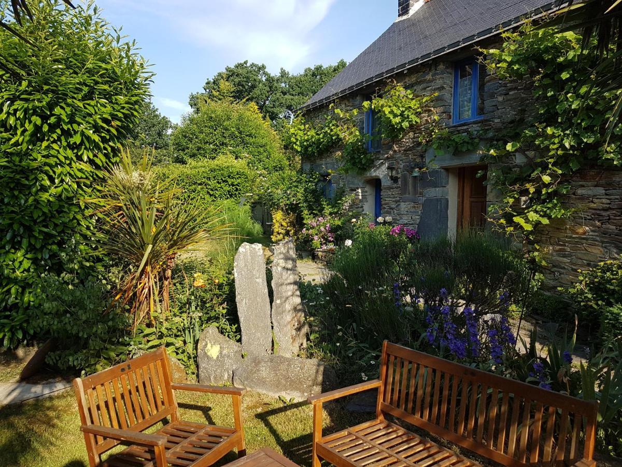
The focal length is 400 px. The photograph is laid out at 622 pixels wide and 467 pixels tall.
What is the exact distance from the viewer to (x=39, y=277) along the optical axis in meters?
3.97

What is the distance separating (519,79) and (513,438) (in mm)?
5568

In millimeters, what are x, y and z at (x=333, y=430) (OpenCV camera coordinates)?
(170, 1485, 3000)

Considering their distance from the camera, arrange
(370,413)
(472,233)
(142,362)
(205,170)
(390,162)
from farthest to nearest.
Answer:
(205,170) > (390,162) > (472,233) > (370,413) > (142,362)

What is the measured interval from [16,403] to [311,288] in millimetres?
3041

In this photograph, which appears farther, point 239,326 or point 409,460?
point 239,326

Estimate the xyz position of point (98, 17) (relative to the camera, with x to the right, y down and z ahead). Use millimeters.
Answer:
(-2431, -2461, 4539)

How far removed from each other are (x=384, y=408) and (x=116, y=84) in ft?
14.0

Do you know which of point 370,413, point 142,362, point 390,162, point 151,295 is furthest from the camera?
point 390,162

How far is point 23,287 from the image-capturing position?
398cm

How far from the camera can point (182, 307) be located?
418 cm

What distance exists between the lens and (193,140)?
19.8m

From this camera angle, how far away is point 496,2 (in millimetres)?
7477

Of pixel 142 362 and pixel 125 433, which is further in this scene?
pixel 142 362

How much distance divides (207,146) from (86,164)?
16.1 m

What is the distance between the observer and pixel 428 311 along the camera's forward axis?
3547mm

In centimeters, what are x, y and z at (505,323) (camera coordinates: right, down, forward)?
(150, 69, 308)

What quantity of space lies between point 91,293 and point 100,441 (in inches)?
65.4

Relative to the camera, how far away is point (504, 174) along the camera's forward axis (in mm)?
6105

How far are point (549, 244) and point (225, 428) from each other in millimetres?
5262

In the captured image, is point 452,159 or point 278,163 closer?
point 452,159

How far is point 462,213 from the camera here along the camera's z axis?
7.42 metres

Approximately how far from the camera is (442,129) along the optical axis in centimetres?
726
